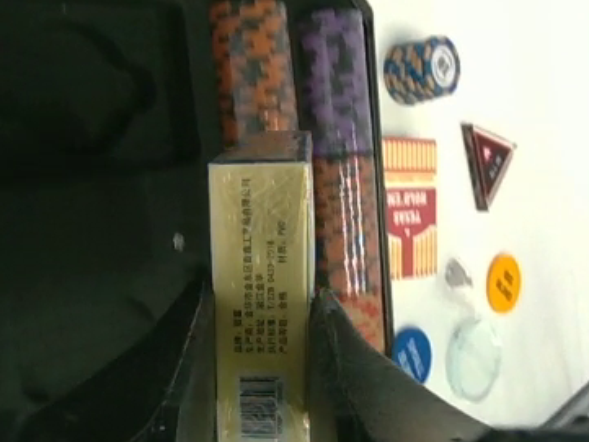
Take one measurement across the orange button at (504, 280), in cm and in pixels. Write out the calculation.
Physical span ≈ 4.9 cm
Opposite edges: (504, 253), (504, 312)
Span in the image = 312 − 253 = 59 px
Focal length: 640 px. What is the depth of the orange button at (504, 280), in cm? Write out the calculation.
Distance = focal length × physical span / span in the image = 640 × 4.9 / 59 = 53.2 cm
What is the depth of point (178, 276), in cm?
26.7
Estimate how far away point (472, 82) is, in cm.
48.7
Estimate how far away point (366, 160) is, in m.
0.308
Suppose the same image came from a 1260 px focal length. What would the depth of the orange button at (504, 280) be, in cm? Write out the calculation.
Distance = focal length × physical span / span in the image = 1260 × 4.9 / 59 = 104.6 cm
